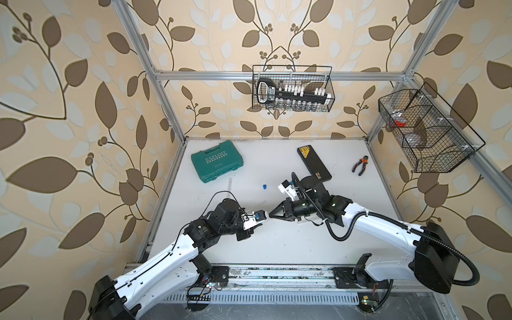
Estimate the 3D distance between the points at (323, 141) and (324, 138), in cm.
5.3
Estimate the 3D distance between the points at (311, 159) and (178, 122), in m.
0.814
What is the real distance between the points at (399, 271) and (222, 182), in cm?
79.7
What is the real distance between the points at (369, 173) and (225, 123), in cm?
86.5
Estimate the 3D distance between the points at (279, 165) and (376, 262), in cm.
62.2
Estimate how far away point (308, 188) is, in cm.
61.3
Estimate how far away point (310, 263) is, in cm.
79.1
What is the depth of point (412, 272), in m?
0.480
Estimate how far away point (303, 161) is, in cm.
111.4
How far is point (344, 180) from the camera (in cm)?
103.9
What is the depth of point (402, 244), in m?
0.453
